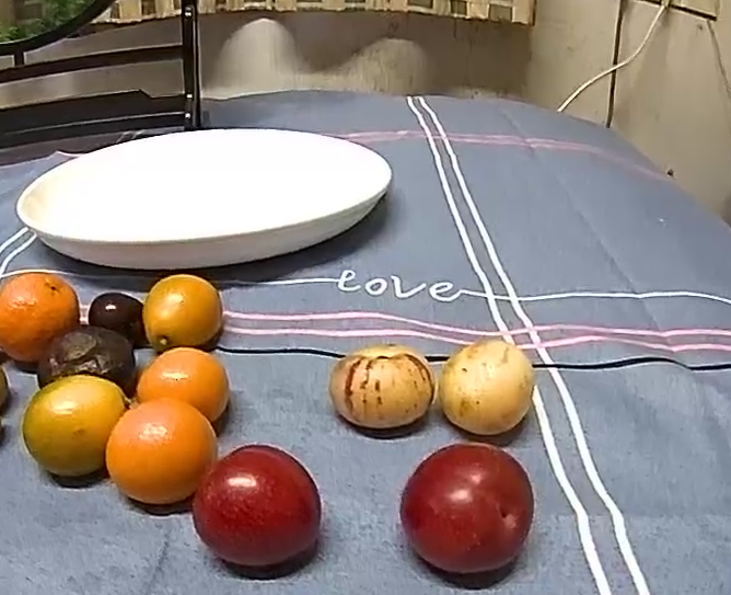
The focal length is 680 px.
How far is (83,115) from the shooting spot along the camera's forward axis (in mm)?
608

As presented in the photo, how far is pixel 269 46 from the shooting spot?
3.964ft

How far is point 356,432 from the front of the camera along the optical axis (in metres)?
0.262

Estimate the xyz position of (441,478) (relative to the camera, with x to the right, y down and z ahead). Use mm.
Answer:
(23, 53, 195)

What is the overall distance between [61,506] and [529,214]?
1.188 feet

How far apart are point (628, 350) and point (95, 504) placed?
0.826 ft

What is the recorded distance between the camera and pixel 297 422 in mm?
266

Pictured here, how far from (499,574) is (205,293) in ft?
0.605

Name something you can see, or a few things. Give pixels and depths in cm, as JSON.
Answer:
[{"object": "white oval plate", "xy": [211, 194], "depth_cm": 49.7}]

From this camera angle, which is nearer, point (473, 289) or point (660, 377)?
point (660, 377)

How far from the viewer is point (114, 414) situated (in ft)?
0.758

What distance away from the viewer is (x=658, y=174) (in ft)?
1.996

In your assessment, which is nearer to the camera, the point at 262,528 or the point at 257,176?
the point at 262,528

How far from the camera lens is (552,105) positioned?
1252 mm

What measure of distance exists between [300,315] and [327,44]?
0.999 meters

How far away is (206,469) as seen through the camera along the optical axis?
0.218 metres

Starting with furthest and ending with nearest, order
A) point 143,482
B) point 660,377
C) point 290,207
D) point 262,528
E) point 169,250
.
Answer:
point 290,207 > point 169,250 > point 660,377 > point 143,482 > point 262,528

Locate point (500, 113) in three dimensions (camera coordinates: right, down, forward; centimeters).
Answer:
(14.8, -20.7, 71.8)
